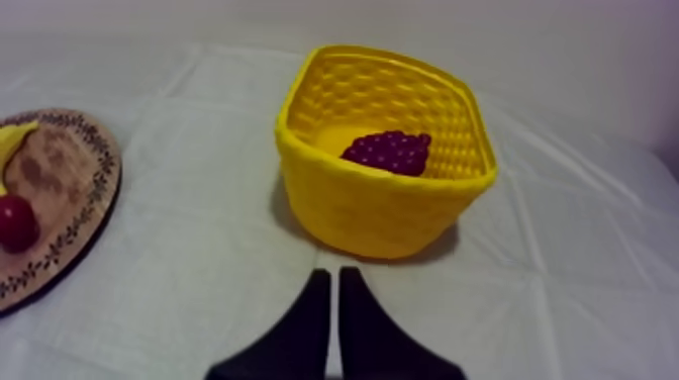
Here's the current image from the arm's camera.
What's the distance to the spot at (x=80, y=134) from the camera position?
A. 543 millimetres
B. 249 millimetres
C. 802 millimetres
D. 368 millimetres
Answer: D
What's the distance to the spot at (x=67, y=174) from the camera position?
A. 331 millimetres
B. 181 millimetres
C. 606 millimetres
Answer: A
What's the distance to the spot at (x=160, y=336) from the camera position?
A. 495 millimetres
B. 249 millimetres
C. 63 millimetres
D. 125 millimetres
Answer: B
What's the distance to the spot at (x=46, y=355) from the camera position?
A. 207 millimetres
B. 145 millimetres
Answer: A
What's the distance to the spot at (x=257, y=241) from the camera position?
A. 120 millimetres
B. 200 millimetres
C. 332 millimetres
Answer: C
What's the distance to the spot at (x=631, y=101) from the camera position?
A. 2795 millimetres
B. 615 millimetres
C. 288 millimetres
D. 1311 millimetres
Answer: B
